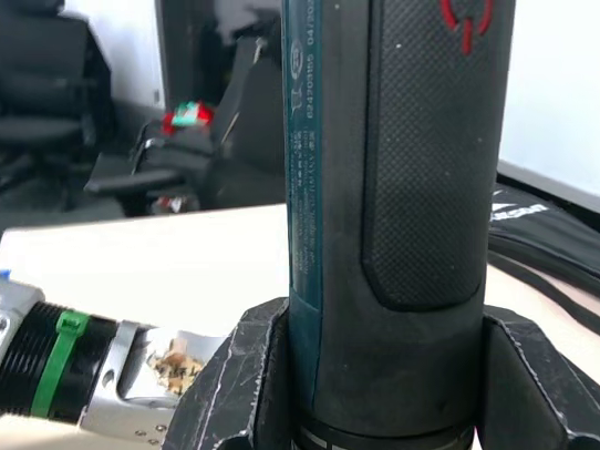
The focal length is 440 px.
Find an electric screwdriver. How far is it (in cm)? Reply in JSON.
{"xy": [396, 82], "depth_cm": 5.9}
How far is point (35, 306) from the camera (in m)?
0.22
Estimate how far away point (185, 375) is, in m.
0.22
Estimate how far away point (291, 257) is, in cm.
7.4
